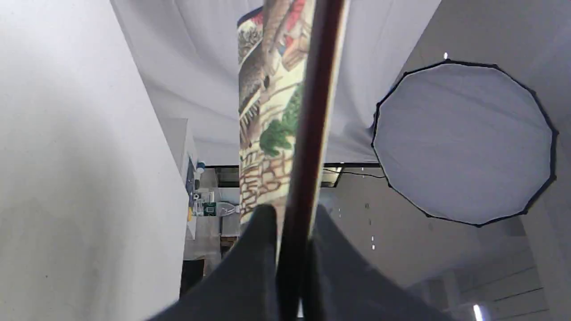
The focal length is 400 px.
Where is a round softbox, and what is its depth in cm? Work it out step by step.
Location: (462, 144)
Edge pixels: (374, 132), (554, 153)
Size in the image = sqrt((554 - 374)**2 + (153 - 132)**2) = 181 px
Physical size ~ 83.1 cm
Distance = focal length * physical size / size in the image = 400 * 83.1 / 181 = 183.6 cm
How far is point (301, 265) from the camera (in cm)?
9.4
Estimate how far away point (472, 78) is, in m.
2.02
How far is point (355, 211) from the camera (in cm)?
558.4
